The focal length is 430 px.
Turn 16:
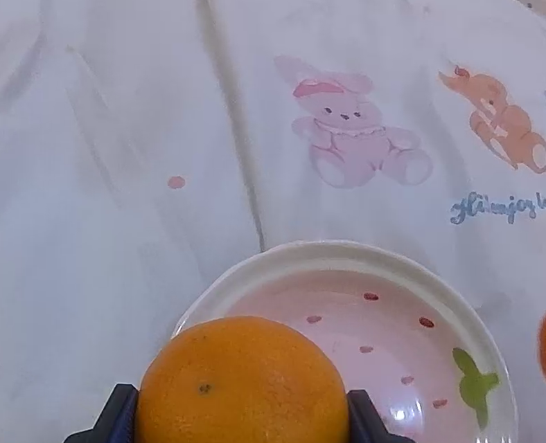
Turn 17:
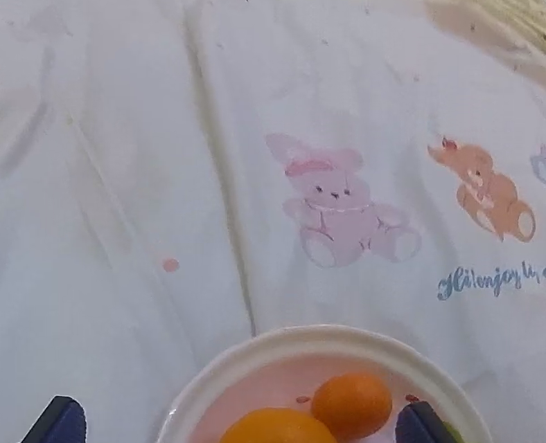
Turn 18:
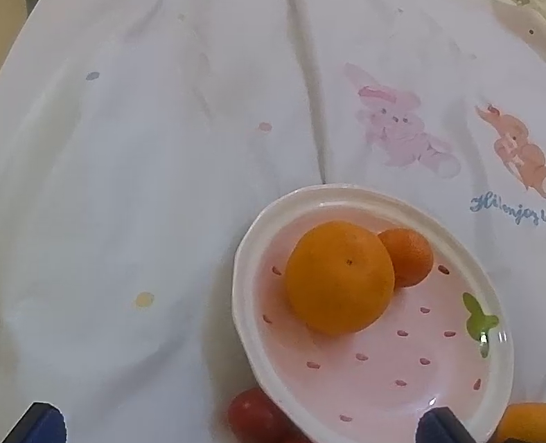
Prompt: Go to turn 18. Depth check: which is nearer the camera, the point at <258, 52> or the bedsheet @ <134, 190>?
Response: The bedsheet @ <134, 190>

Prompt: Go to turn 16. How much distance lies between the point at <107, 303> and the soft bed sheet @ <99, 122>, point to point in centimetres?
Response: 14.7 centimeters

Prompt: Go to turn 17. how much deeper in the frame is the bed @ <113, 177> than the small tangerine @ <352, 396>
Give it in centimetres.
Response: 11.2 centimeters

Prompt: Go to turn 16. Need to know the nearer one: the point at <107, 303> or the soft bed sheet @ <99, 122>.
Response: The point at <107, 303>

